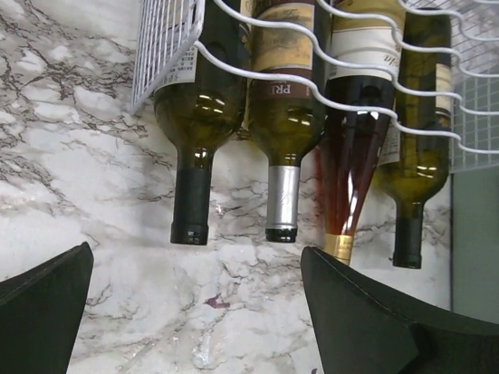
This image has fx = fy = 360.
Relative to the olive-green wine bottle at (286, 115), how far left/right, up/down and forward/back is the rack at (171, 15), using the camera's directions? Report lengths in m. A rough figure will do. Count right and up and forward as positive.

-0.09, 0.04, -0.08

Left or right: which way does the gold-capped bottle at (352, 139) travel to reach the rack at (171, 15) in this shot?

left

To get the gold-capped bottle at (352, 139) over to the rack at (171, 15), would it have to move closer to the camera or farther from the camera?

closer

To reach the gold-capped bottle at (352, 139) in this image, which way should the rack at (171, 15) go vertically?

down

